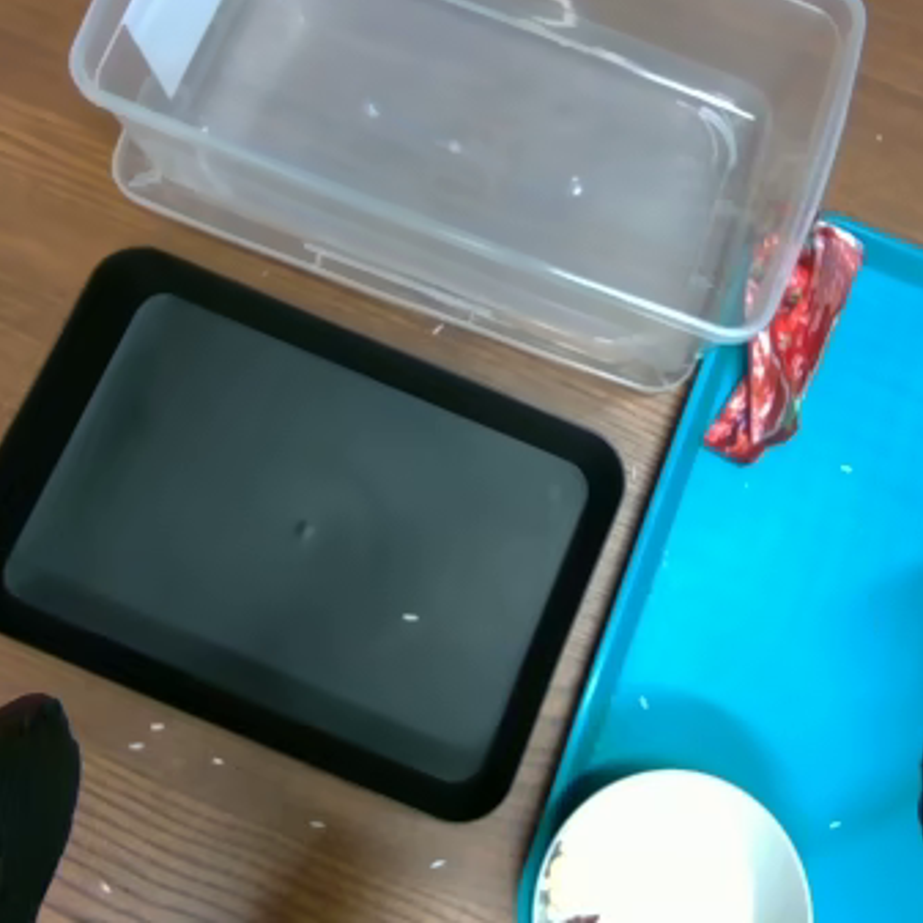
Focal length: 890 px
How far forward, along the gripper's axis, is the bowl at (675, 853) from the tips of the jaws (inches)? About 8.3 inches.
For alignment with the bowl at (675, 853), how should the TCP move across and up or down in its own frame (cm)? You'd move 7.9 centimetres to the right and 28.0 centimetres down.
